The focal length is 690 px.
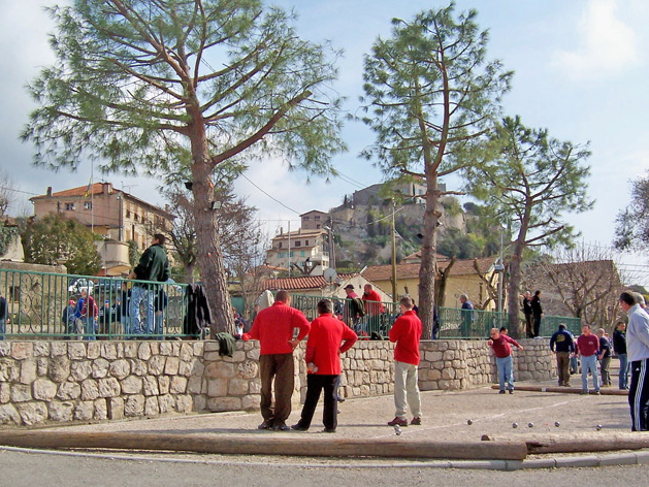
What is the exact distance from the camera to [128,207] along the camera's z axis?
7241 cm

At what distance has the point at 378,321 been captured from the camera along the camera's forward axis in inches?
687

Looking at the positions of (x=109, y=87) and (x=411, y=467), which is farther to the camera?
(x=109, y=87)

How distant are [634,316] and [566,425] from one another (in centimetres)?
273

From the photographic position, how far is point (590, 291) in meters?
45.6

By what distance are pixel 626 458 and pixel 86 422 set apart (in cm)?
667

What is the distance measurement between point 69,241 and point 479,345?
28.4 meters

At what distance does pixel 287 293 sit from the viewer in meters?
9.39

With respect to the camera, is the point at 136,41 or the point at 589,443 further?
the point at 136,41

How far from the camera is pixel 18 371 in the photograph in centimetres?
852

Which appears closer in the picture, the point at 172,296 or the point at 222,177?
the point at 172,296

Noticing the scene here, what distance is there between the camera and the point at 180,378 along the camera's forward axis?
35.0 feet

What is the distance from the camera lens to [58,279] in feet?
30.6

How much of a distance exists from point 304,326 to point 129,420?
9.52ft

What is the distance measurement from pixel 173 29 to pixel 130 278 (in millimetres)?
4511

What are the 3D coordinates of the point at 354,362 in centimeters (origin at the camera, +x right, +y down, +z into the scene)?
(67, 269, 1544)

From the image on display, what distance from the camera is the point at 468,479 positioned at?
6.20m

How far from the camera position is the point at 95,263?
42232 millimetres

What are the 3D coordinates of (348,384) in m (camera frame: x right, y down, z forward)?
(0.53, 3.12, 15.19)

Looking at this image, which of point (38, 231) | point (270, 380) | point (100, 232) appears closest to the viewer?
point (270, 380)

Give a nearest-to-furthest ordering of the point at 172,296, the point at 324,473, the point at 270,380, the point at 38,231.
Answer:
the point at 324,473 → the point at 270,380 → the point at 172,296 → the point at 38,231

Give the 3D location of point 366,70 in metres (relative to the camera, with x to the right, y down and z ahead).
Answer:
(1.15, -4.71, 18.68)

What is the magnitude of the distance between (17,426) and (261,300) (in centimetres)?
420
